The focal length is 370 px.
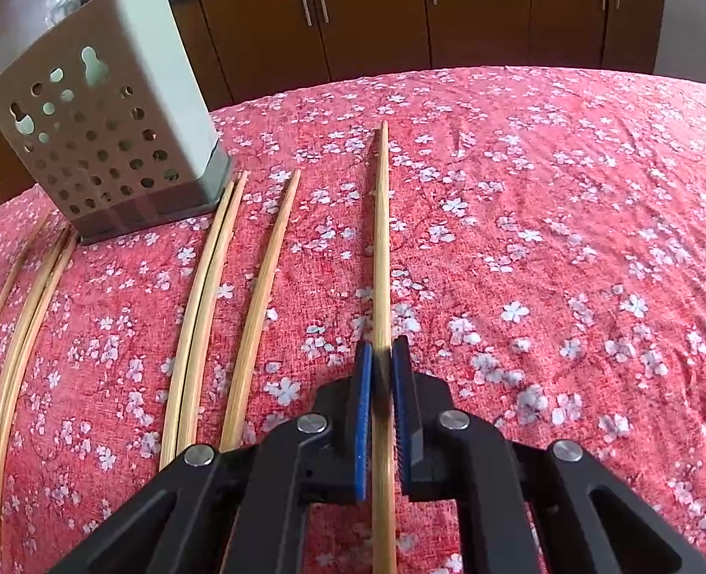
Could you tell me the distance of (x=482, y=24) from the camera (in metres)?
1.020

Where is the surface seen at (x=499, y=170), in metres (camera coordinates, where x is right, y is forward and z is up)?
(0.081, 0.185, 0.065)

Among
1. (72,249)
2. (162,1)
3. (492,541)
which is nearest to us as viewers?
(492,541)

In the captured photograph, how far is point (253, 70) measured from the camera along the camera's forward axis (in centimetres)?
112.8

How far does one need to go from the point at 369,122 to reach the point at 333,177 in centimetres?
6.4

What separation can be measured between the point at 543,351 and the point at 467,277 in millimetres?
45

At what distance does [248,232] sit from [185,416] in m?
0.102

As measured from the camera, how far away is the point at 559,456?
5.9 cm

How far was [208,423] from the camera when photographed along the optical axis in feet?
0.424

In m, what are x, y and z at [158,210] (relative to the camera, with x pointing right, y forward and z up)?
(-0.124, 0.205, 0.046)

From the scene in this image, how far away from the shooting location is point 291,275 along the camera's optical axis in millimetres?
166

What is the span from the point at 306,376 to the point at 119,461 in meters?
0.096

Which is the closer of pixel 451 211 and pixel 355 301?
pixel 355 301

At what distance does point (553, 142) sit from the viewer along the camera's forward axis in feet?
0.638

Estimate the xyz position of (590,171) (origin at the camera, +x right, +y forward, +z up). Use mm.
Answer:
(138, 173, 66)

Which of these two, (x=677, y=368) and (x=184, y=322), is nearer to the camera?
(x=677, y=368)

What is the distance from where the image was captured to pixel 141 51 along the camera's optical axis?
0.124m

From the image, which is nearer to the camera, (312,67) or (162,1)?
(162,1)

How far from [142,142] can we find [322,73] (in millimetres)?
1222

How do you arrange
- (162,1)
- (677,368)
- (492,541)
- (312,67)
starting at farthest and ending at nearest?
1. (312,67)
2. (162,1)
3. (677,368)
4. (492,541)

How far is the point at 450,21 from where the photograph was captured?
1020 millimetres

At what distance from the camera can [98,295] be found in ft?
0.603

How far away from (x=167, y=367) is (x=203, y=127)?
0.456ft
